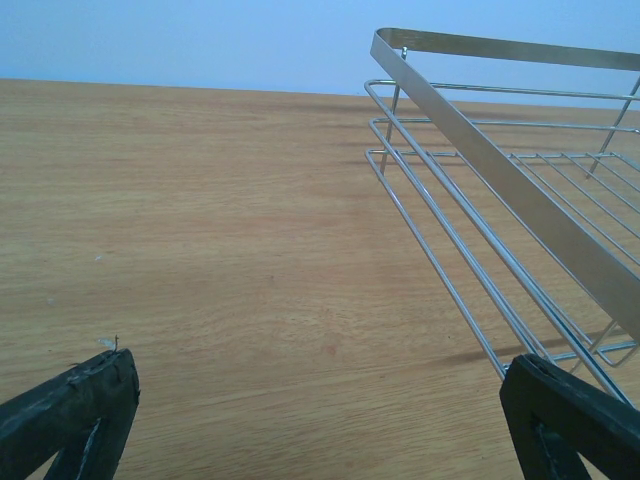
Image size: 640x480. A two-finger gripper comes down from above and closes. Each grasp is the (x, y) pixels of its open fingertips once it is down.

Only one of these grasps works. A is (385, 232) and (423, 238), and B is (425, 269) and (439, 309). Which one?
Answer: A

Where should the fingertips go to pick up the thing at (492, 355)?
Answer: [[365, 212], [445, 259]]

